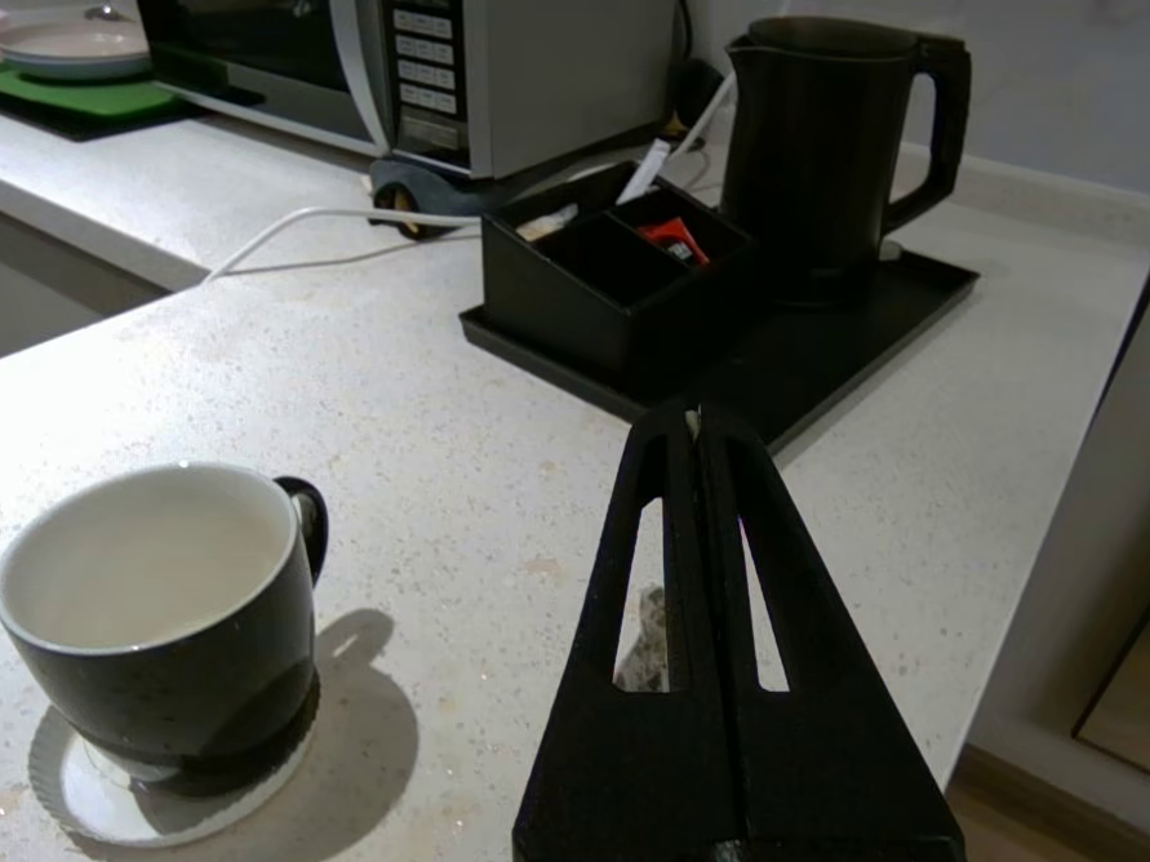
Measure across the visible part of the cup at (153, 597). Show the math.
Actual size ≈ 10.2 cm
Edge pixels: (151, 467), (156, 763)
Apparent size = √((156 - 151)² + (763 - 467)²) = 296 px
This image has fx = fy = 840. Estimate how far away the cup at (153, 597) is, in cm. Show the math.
Distance = focal length × actual size / apparent size = 840 × 10.2 / 296 = 28.9 cm
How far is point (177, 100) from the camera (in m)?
0.943
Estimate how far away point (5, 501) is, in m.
0.427
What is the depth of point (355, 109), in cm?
77.9
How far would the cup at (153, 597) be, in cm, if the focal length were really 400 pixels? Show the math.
Distance = focal length × actual size / apparent size = 400 × 10.2 / 296 = 13.8 cm
